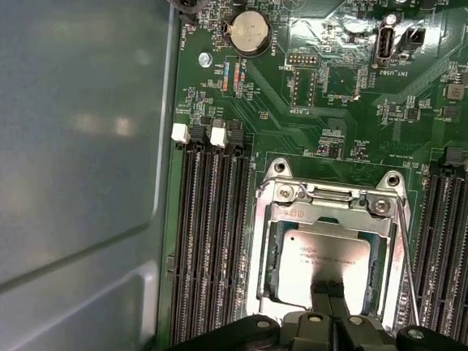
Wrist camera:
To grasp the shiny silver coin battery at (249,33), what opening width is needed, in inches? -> Approximately 0.8 in
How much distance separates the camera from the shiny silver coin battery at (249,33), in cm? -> Approximately 15.9 cm
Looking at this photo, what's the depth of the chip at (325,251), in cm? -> Approximately 15.5 cm
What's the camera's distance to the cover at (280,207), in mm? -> Approximately 163 mm
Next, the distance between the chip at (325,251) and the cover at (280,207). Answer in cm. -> Approximately 3.1 cm
